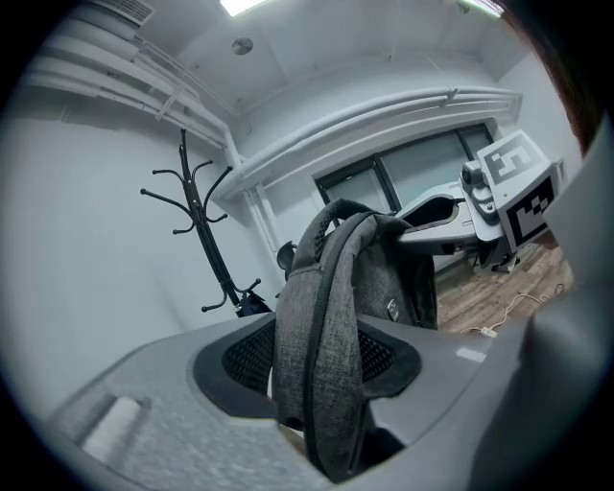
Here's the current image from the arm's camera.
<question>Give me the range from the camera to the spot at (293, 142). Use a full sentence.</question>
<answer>The camera sees the spot at (293, 142) at a depth of 4.1 feet.</answer>
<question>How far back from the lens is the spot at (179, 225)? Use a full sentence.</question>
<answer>The distance between the lens and the spot at (179, 225) is 3.5 feet.</answer>
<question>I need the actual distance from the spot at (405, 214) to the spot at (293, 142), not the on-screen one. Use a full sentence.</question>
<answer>The spot at (405, 214) and the spot at (293, 142) are 4.8 feet apart.</answer>
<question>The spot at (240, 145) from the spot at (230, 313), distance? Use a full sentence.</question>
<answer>The spot at (240, 145) and the spot at (230, 313) are 7.2 feet apart.</answer>
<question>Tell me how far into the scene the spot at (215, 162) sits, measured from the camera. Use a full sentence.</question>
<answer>Measured from the camera, the spot at (215, 162) is 6.1 feet away.</answer>
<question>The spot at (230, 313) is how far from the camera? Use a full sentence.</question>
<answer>The picture puts the spot at (230, 313) at a depth of 4.1 feet.</answer>
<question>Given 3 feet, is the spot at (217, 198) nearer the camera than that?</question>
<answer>nope</answer>
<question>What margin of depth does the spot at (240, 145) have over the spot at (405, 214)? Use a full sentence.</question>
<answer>The spot at (240, 145) sits deeper in the scene than the spot at (405, 214), by 5.2 feet.</answer>
